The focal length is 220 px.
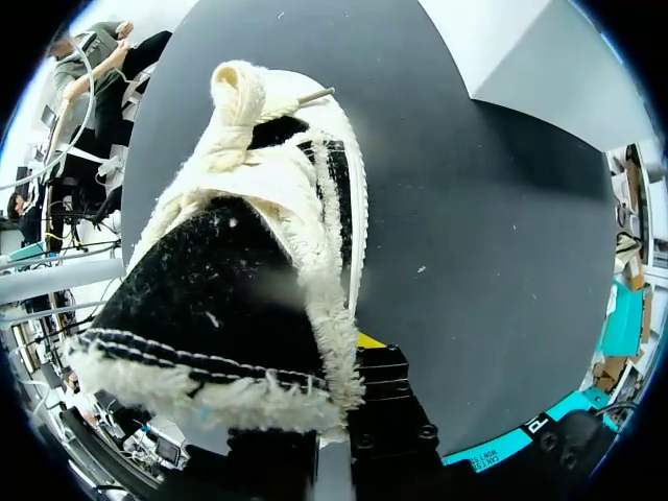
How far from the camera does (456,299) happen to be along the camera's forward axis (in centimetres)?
14.1

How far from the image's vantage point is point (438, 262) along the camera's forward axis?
0.141 m

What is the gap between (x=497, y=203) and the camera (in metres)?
0.133

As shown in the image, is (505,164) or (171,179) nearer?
(505,164)

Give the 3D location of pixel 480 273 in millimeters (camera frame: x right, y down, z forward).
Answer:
(108, 19, 138)

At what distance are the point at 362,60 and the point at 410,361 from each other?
0.809ft

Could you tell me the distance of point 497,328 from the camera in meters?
0.139

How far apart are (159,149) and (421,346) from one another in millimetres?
298

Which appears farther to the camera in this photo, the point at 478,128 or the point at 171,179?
the point at 171,179

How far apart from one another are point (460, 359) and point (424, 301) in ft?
0.222

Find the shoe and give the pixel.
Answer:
(241,283)

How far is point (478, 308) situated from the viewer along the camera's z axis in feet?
0.459

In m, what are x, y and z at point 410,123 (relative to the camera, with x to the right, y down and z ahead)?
(0.054, -0.090, 0.134)

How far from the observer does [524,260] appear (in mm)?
133

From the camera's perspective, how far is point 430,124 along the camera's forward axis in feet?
0.437

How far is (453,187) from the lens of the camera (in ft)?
0.446

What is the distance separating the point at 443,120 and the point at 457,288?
0.126 m
